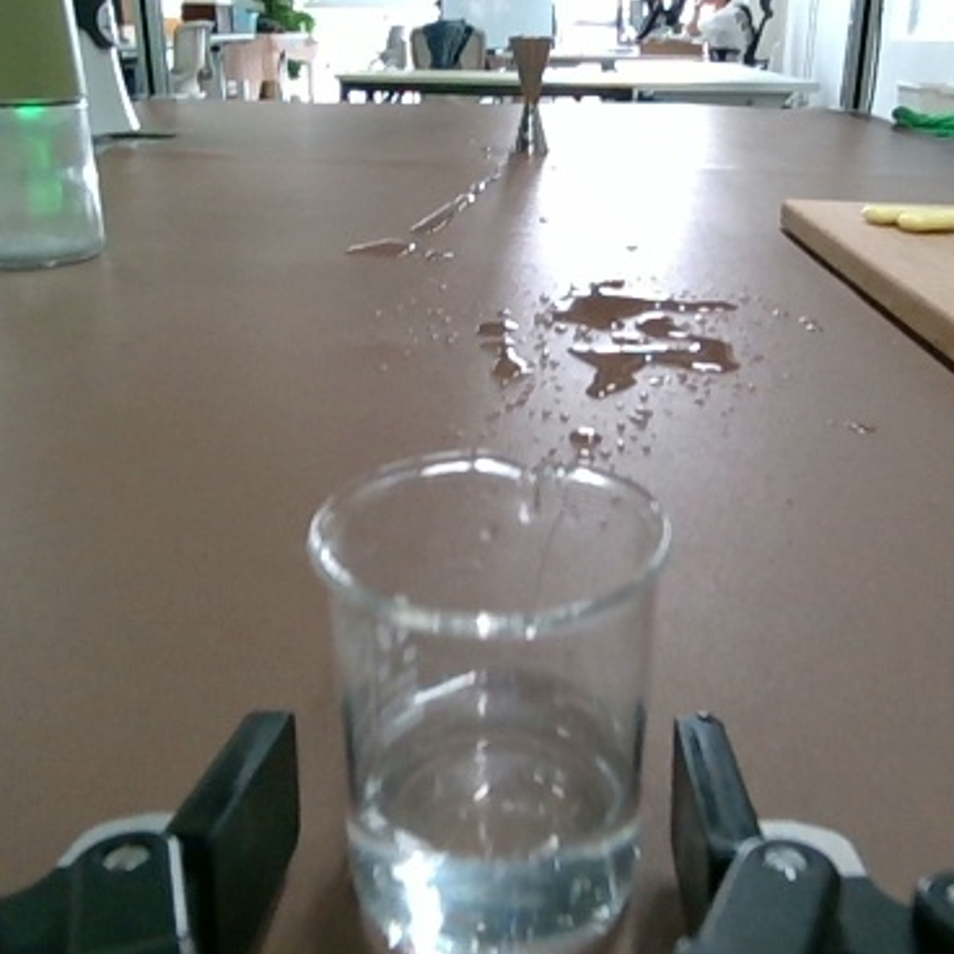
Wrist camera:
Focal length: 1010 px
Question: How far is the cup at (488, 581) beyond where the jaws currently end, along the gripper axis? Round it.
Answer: 2 cm

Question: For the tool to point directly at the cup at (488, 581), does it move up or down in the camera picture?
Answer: up

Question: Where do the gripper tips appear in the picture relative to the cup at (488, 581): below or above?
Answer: below

